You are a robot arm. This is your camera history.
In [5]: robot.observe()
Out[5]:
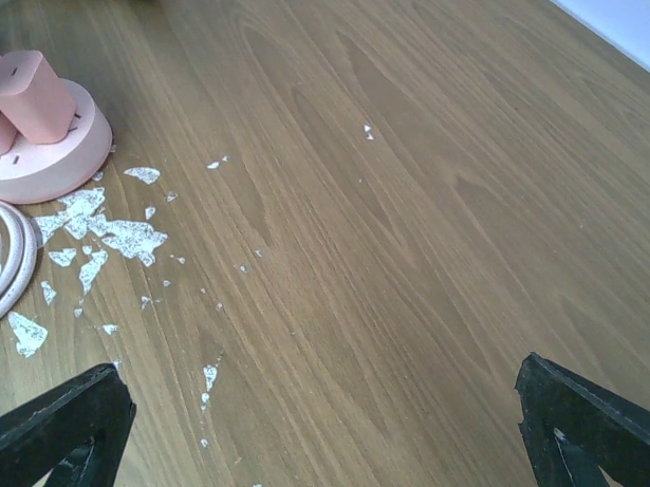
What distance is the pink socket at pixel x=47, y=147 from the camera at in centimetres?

27.7 cm

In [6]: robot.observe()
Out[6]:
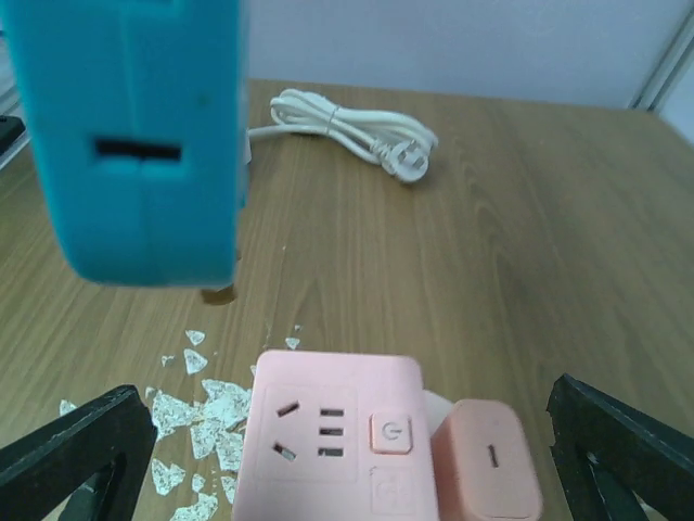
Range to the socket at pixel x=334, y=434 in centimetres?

13.4 cm

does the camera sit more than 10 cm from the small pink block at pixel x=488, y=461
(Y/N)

Y

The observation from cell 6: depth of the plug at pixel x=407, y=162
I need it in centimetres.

36.2 cm

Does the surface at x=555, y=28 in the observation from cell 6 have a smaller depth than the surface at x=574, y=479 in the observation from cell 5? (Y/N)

N

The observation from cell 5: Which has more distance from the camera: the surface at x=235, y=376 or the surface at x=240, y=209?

The surface at x=240, y=209

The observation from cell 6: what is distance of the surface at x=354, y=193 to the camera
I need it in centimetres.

37.1 cm

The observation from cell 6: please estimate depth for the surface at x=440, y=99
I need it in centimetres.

52.2 cm

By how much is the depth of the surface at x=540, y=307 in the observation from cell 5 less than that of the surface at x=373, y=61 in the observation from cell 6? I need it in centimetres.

30.1 cm

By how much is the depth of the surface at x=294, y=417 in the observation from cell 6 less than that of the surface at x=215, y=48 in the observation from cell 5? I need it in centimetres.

24.1 cm

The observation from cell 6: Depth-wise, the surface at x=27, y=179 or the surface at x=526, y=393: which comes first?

The surface at x=526, y=393

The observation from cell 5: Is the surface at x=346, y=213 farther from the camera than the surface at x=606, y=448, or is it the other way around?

The surface at x=346, y=213

